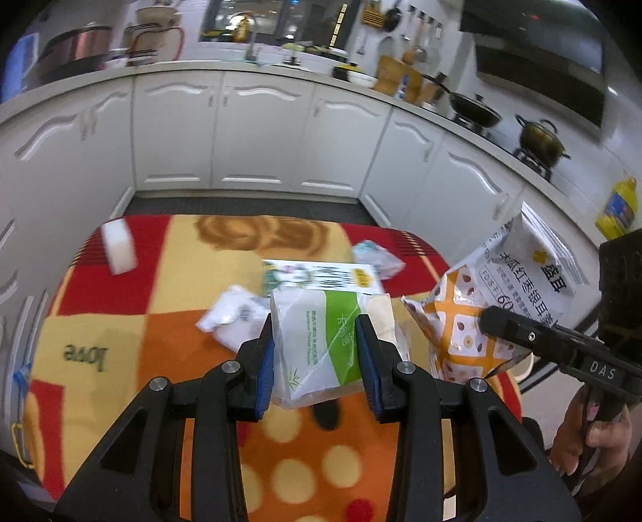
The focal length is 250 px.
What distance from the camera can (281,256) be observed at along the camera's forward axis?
1.001 feet

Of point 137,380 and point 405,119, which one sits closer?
point 137,380

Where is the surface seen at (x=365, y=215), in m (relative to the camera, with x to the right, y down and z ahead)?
(0.299, -0.299, 1.517)

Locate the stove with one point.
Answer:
[533, 162]

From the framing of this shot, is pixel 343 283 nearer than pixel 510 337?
No

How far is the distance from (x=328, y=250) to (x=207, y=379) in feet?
0.909

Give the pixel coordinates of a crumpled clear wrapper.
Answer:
[377, 257]

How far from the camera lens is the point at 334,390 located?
9.9cm

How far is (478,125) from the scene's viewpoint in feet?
3.093

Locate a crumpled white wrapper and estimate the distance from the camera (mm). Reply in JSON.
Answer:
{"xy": [232, 317], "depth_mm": 193}

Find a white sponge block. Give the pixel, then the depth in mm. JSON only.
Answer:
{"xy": [118, 247], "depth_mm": 199}

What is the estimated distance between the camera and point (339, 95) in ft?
3.446

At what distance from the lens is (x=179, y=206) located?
1.143m

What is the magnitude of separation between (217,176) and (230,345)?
1.228 m

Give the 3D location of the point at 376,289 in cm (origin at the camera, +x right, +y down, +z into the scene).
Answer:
(6.0, 2.7, 24.6)

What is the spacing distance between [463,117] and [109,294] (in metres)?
1.480

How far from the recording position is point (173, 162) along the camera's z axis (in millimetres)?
1047

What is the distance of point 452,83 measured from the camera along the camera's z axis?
1.173 meters

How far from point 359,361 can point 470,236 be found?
91.4cm

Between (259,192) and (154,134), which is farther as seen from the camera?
(259,192)

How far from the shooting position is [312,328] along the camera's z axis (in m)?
0.107
